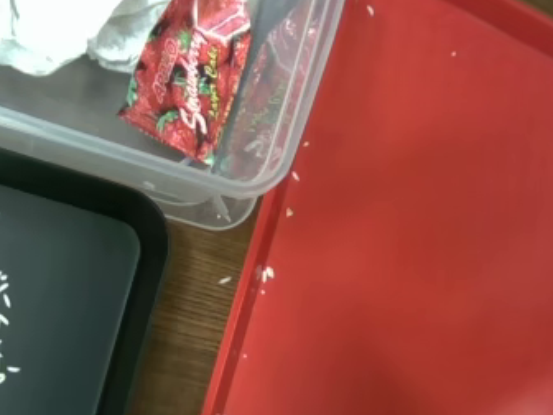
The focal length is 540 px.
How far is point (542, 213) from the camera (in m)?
0.356
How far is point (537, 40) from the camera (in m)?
0.354
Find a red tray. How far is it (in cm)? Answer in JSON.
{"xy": [466, 234], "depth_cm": 33.7}
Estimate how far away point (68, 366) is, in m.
0.265
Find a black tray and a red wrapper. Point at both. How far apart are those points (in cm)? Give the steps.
Black tray: at (79, 244), depth ≈ 26.8 cm
Red wrapper: at (193, 58), depth ≈ 27.3 cm
Difference in the image plane ≈ 11.1 cm
Depth difference = 27.3 − 26.8 = 0.5 cm
Total distance = √(difference in the image plane² + depth difference²) = √(11.1² + 0.5²) = 11.1 cm
